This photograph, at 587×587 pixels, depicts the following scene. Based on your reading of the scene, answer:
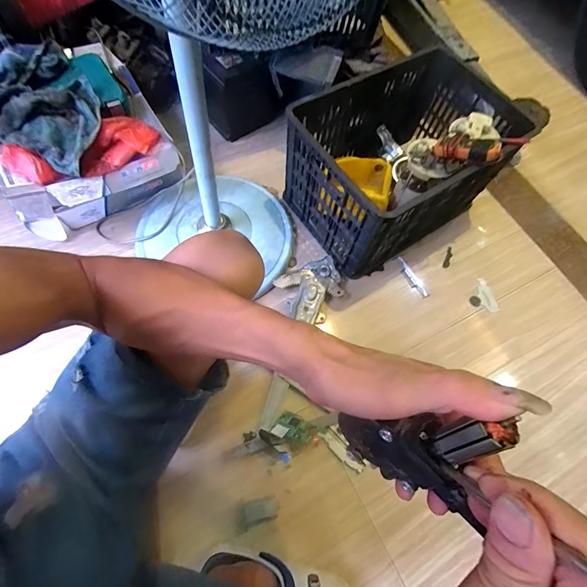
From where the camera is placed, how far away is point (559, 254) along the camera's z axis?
37.03 inches

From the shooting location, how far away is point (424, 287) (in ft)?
2.853

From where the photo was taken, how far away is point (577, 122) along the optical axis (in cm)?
115.3

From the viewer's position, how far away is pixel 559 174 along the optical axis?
1.048 m

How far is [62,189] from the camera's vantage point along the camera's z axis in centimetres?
73.5

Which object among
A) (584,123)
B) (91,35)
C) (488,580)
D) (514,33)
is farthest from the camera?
(514,33)

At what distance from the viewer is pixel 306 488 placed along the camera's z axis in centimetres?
68.4

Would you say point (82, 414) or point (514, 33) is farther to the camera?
point (514, 33)

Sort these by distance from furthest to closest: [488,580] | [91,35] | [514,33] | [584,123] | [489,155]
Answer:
[514,33], [584,123], [91,35], [489,155], [488,580]

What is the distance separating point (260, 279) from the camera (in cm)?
38.4

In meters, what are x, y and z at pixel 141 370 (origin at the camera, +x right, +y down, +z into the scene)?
(-0.156, 0.079, 0.347)

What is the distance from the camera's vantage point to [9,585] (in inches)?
11.48

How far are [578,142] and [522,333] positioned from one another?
759 millimetres

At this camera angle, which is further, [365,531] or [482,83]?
[482,83]

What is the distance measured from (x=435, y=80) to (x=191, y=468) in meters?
1.100

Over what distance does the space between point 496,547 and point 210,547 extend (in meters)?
0.663

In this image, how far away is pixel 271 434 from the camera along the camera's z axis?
66.3 centimetres

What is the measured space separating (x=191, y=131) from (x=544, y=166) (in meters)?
1.088

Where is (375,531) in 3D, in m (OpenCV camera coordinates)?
(0.161, 0.467, 0.662)

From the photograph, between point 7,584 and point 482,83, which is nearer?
point 7,584

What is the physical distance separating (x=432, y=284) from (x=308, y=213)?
1.225 ft

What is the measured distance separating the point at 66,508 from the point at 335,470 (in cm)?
49.8

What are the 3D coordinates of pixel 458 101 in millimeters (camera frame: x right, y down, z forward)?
(429, -500, 879)
